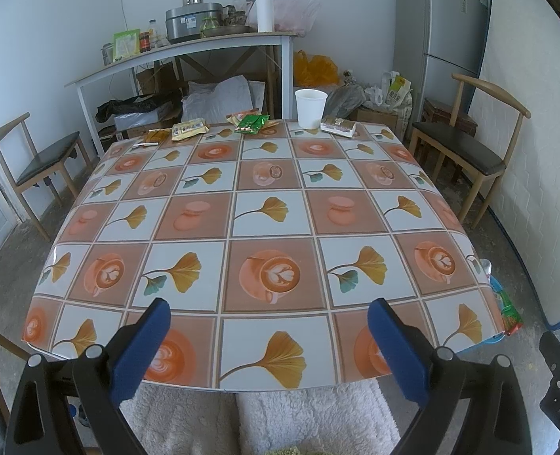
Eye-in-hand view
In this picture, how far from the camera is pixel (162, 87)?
About 1.508 metres from the camera.

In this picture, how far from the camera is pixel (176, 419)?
About 0.183 metres from the camera.

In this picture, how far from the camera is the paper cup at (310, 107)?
About 0.496 metres from the camera.

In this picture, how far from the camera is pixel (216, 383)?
About 0.158 metres from the camera.

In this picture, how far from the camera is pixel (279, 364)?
About 0.174 metres from the camera.

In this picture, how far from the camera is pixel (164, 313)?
About 0.095 metres from the camera.

